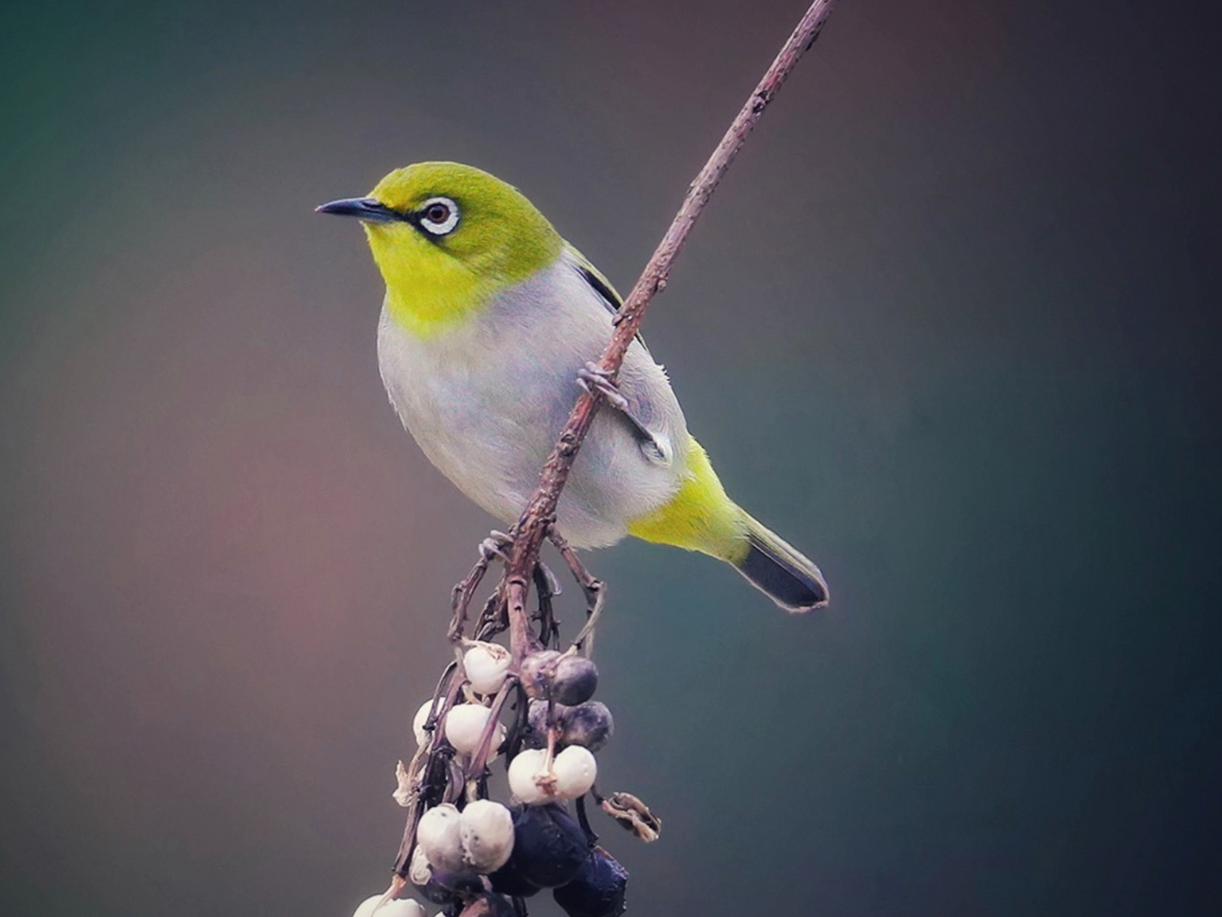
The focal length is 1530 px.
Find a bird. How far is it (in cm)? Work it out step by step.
Location: (529, 369)
Edge pixels: (365, 197), (795, 611)
Span in the image = √((795 − 365)² + (611 − 197)²) = 597 px
Physical span ≈ 10.1 cm
Depth = focal length × physical span / span in the image = 1530 × 10.1 / 597 = 25.9 cm
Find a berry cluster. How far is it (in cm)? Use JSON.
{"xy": [501, 835], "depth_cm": 19.7}
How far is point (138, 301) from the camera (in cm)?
30.9
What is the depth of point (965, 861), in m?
0.34
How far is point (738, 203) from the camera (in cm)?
33.4
